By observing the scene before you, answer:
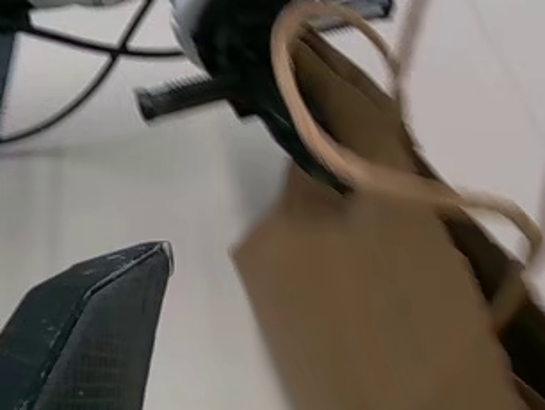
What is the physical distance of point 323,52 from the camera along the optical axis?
0.923ft

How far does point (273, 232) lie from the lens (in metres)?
0.337

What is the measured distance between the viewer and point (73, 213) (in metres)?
0.407

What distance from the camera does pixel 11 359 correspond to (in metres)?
0.071

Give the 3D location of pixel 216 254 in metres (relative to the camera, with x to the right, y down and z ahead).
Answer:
(-0.030, 0.027, 0.394)

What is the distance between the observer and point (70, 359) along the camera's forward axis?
2.82 inches

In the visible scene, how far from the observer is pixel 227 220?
40.7 cm

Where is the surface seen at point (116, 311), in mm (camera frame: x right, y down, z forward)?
(-18, 12, 84)

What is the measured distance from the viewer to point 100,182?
41.9 centimetres

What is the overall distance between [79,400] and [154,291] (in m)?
0.027

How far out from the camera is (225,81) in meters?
0.317

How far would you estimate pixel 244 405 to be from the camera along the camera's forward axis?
340mm

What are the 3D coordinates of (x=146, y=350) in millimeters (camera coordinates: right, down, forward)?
(-16, 19, 97)
